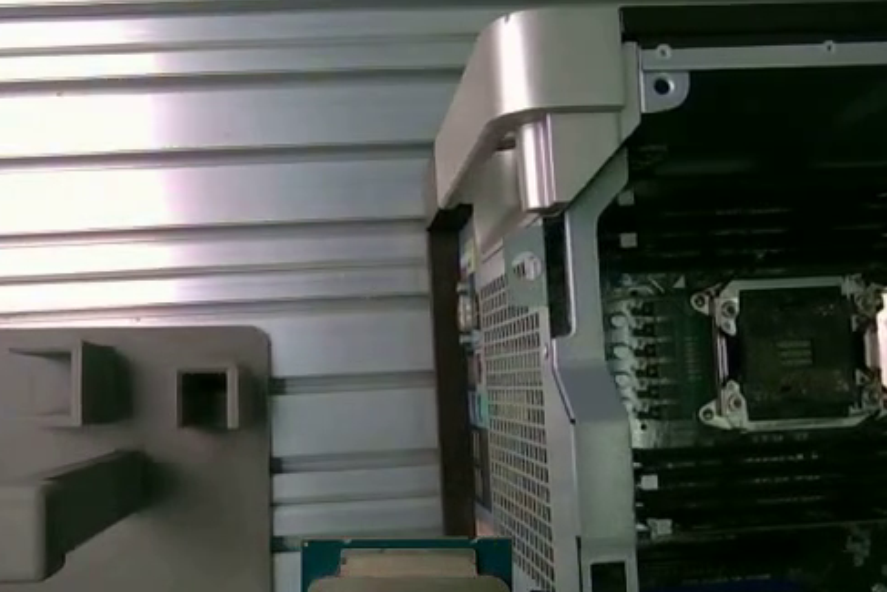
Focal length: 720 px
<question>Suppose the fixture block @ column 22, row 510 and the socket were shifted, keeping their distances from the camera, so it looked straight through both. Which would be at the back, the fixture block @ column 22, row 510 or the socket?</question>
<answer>the socket</answer>
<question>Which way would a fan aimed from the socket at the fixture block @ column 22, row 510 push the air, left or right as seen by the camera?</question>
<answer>left</answer>
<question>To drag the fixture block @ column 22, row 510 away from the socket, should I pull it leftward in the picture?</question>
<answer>yes</answer>
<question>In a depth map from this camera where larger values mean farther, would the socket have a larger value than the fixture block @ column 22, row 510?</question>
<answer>yes</answer>
